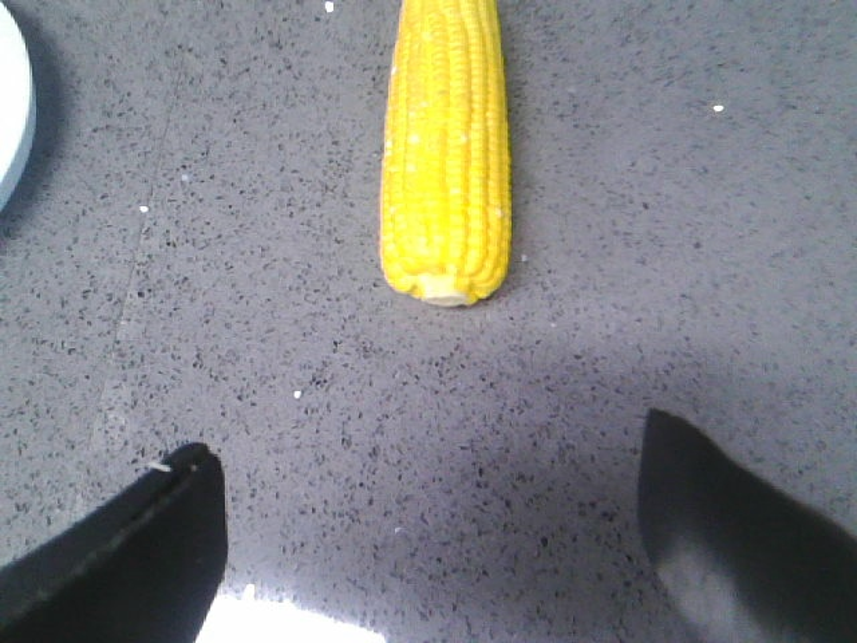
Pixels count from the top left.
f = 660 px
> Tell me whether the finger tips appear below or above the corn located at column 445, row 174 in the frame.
Below.
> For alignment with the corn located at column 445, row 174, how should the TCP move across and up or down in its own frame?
Right 0.1 inches / up 1.2 inches.
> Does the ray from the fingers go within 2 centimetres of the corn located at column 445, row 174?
No.
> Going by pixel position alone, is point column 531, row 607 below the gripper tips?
Yes.
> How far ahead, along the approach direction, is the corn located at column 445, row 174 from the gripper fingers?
Approximately 5.8 inches.
